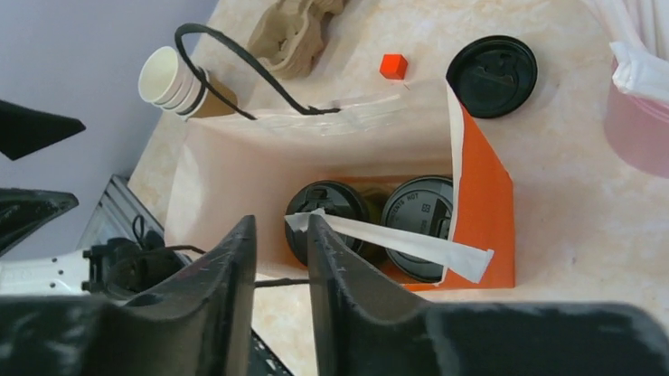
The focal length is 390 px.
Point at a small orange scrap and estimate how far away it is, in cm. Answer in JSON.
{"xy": [395, 62], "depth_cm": 50.0}
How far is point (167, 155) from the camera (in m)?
0.780
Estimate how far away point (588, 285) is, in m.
0.359
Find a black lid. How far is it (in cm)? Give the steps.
Pixel: (494, 67)
Edge pixels: (471, 43), (518, 106)
Size in the image = √((518 - 471)² + (106 - 43)²) = 79 px
Real size ≈ 9.0 cm
Distance = focal length × real size / size in the image = 390 × 9.0 / 79 = 44.4 cm
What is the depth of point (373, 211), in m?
0.379
